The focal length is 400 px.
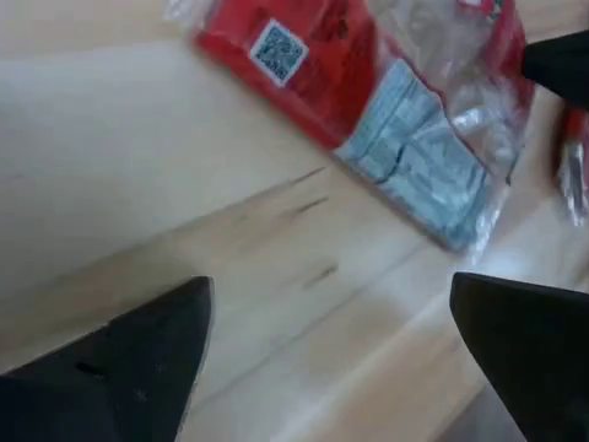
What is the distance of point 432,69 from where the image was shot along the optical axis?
14.0 centimetres

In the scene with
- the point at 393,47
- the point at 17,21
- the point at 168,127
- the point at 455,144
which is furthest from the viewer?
the point at 455,144

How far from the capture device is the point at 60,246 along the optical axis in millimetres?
84

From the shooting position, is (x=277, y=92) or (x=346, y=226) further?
(x=346, y=226)

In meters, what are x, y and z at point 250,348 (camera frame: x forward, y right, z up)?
(0.127, -0.014, -0.041)

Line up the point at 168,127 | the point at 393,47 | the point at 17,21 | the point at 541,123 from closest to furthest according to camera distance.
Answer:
the point at 17,21
the point at 168,127
the point at 393,47
the point at 541,123

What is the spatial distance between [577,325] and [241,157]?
86 millimetres

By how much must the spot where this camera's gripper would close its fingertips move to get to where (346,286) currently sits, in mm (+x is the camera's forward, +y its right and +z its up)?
(46, 11, -6)

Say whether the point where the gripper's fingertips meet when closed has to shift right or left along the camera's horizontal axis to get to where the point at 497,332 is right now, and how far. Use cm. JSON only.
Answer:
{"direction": "right", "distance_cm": 3.5}

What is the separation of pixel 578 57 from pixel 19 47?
0.20 meters

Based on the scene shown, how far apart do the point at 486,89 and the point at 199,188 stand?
0.13 m

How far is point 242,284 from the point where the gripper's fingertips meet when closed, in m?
0.03

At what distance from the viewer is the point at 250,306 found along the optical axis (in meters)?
0.12

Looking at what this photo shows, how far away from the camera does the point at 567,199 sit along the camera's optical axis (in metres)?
0.34

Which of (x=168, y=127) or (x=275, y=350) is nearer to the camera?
(x=168, y=127)

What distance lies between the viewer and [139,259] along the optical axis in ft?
0.32

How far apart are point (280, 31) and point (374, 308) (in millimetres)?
117

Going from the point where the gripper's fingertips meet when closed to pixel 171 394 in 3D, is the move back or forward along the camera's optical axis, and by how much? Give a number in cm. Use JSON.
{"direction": "back", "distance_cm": 2.6}

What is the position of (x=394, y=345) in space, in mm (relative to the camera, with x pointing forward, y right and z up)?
(190, 48, -60)

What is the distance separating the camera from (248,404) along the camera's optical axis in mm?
130

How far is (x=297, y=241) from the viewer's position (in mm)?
133

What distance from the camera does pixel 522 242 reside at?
11.19 inches

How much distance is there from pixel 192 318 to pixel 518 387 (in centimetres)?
7.2

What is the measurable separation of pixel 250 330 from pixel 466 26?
5.31 inches

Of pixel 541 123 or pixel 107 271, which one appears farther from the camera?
pixel 541 123

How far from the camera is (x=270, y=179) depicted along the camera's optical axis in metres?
0.12

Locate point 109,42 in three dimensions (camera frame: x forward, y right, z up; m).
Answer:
(0.084, -0.039, 0.038)
